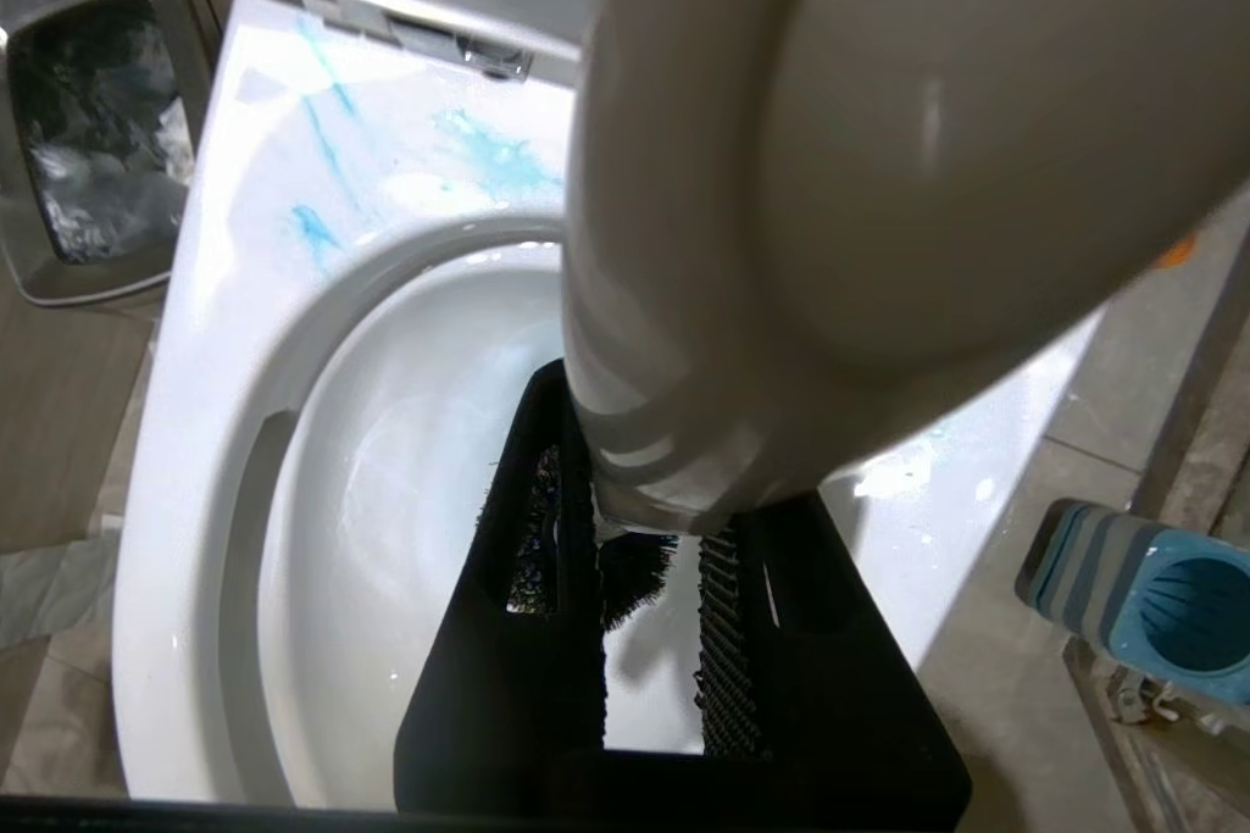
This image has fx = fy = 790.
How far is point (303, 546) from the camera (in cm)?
45.0
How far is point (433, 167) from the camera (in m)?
0.34
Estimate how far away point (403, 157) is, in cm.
34.5
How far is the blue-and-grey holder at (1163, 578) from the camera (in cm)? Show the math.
Actual size ≈ 10.1 cm
Opposite edges: (1130, 665), (1183, 530)
Apparent size = √((1183 - 1130)² + (665 - 530)²) = 145 px
Distance = focal length × actual size / apparent size = 790 × 10.1 / 145 = 55.0 cm
